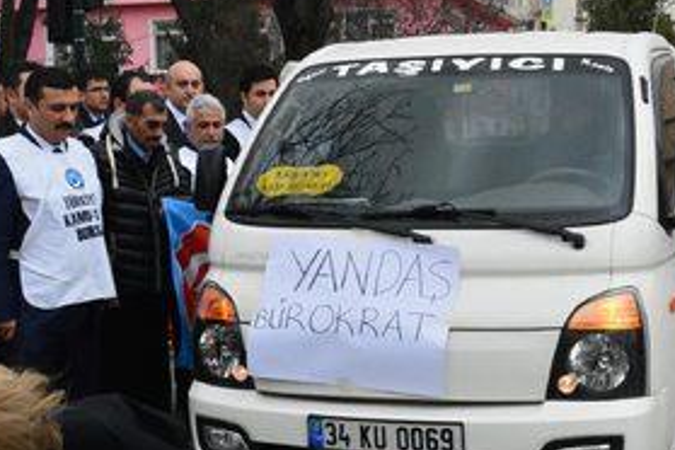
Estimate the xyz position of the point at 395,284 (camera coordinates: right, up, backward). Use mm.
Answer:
(217, -221, -5127)

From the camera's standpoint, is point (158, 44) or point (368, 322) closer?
point (368, 322)

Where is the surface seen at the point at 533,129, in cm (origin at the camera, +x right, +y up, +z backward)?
(81, 40, -570)

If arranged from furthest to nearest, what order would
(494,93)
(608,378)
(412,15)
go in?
1. (412,15)
2. (494,93)
3. (608,378)

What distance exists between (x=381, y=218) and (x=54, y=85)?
1.61m

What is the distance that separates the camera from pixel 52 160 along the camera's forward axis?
600 cm

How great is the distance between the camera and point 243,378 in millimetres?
5373

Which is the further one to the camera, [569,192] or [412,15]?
[412,15]

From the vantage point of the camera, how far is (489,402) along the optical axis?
16.3ft

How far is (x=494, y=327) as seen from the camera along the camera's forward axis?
196 inches

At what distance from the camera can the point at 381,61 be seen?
245 inches

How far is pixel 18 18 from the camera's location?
1525 centimetres

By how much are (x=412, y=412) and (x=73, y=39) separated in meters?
6.56

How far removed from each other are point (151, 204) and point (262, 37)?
39.5 meters

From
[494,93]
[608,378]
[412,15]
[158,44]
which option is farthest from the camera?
[158,44]

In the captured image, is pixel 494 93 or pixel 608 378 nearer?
pixel 608 378

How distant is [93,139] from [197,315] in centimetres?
198

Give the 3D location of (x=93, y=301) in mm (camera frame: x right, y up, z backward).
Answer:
(-1060, -335, -6064)

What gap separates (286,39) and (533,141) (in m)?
6.02

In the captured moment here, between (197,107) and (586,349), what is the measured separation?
3.33 meters

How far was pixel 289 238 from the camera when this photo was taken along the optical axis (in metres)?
5.46

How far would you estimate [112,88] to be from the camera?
797cm

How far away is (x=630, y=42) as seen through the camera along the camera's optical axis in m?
6.14
